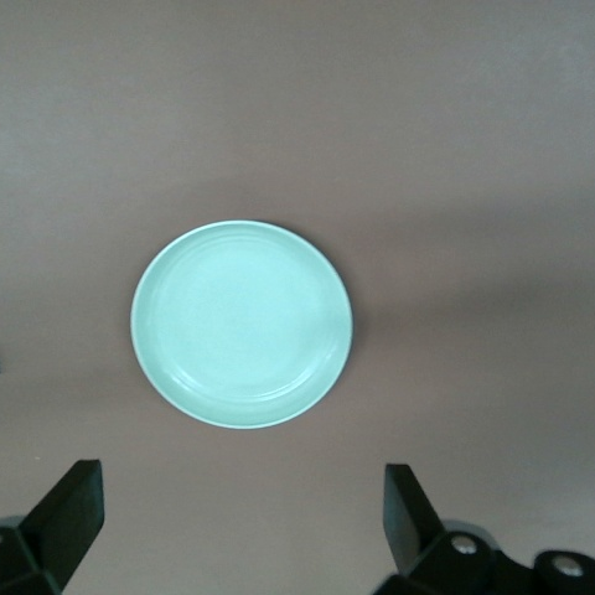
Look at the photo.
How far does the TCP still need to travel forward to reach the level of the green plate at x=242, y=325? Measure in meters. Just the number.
0.293
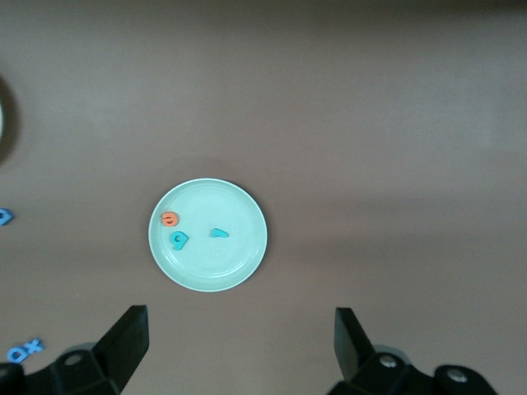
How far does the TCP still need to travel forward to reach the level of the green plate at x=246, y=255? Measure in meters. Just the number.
0.391
